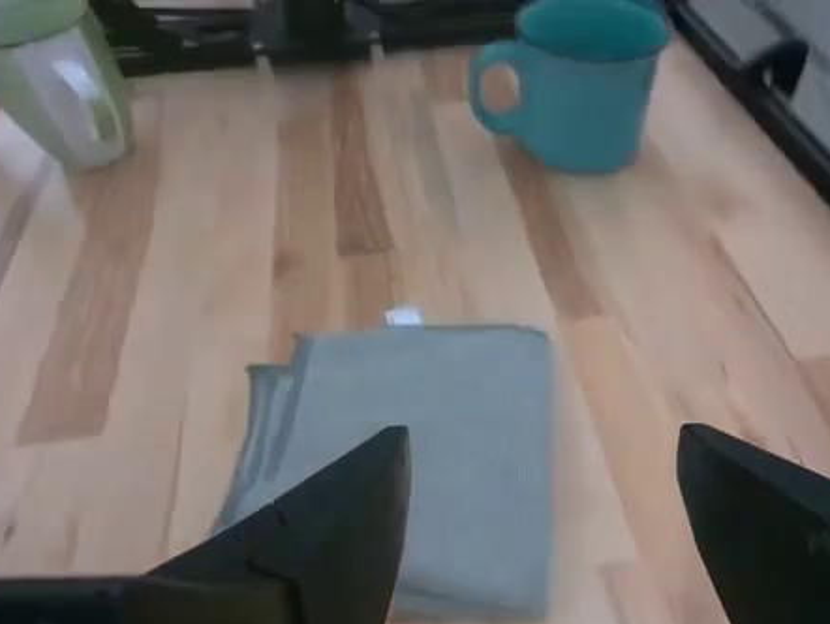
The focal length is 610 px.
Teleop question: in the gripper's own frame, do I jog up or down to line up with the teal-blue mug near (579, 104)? The gripper should go up.
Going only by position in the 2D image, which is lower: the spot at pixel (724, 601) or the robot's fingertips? The spot at pixel (724, 601) is lower in the 2D image.
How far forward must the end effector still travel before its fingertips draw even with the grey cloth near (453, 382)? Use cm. Around 20.7 centimetres to go.
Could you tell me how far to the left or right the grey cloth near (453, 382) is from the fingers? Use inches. Roughly 1.1 inches to the left.
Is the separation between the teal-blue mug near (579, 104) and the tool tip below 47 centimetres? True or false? True.
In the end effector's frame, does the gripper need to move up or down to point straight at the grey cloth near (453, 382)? Move the gripper down.
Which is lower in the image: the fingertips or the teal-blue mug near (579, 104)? The fingertips are lower in the image.
